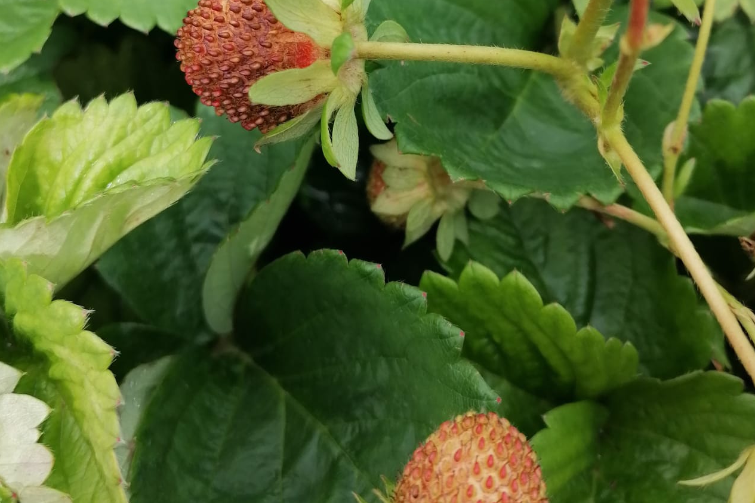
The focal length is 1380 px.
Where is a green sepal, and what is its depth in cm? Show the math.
Location: (293, 85)
Opposite edges: (249, 96), (333, 74)
Size in the image = sqrt((333 - 249)^2 + (96 - 74)^2) = 87 px
True size ≈ 1.3 cm
Distance = focal length * true size / size in the image = 1380 * 1.3 / 87 = 20.6 cm
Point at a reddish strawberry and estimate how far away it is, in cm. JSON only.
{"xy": [475, 495], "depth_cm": 18.8}
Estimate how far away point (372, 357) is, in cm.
23.9
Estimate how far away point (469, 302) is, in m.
0.245
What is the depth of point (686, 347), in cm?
25.0
